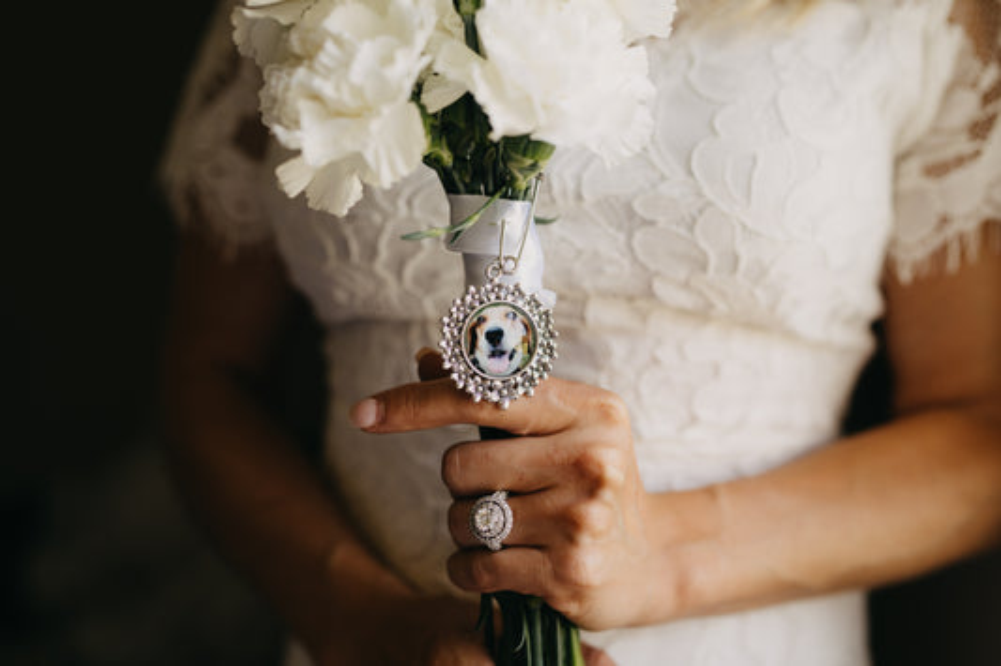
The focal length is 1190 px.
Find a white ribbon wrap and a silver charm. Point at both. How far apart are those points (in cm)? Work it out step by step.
White ribbon wrap: pixel (491, 241), depth ≈ 32.3 cm
Silver charm: pixel (498, 342), depth ≈ 32.3 cm
Gap in the image plane ≈ 2.8 cm
Depth gap = 32.3 - 32.3 = 0.0 cm
Total distance = sqrt(gap in the image plane^2 + depth gap^2) = sqrt(2.8^2 + 0.0^2) = 2.8 cm
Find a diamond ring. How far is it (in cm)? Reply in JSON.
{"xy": [491, 520], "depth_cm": 35.2}
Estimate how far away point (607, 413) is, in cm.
36.2
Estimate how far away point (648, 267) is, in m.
0.426
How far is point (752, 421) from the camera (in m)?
0.463
